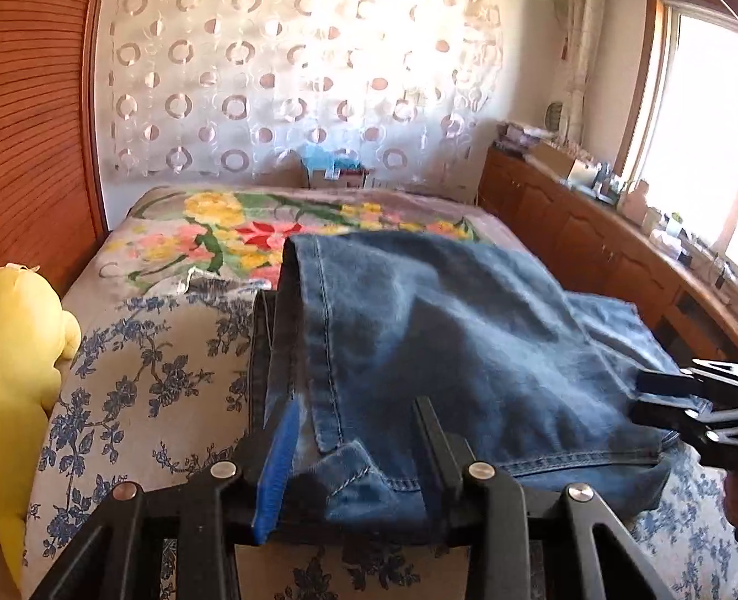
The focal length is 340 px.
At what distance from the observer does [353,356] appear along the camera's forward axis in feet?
0.588

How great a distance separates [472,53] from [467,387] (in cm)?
208.9

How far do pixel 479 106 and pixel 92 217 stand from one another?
2004mm

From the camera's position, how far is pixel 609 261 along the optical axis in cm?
124.0

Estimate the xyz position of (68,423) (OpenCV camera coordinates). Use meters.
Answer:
(-0.196, 0.076, 0.147)

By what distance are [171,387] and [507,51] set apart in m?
2.305

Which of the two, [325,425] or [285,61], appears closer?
[325,425]

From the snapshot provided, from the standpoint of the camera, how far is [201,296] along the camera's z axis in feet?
0.885

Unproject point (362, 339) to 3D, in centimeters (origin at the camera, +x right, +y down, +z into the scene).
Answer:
(-0.3, 2.1, 18.7)

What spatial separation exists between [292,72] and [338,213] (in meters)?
0.985

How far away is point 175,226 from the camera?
83.8 cm

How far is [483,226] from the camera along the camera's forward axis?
131.8 centimetres

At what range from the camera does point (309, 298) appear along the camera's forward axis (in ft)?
0.654

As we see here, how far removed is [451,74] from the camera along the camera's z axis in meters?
1.597

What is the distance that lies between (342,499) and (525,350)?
0.157 metres

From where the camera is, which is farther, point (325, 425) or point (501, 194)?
point (501, 194)

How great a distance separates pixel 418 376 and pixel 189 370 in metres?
0.153

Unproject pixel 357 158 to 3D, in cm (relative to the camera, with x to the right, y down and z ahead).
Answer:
(-5.7, -79.9, 181.8)

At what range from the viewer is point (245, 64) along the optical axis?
4.391 ft

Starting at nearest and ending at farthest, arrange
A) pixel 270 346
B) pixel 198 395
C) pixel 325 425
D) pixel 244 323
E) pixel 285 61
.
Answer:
pixel 325 425 < pixel 198 395 < pixel 270 346 < pixel 244 323 < pixel 285 61

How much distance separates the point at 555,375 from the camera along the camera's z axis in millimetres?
201

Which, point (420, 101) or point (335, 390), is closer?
point (335, 390)

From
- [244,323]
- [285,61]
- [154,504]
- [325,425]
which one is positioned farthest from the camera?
[285,61]
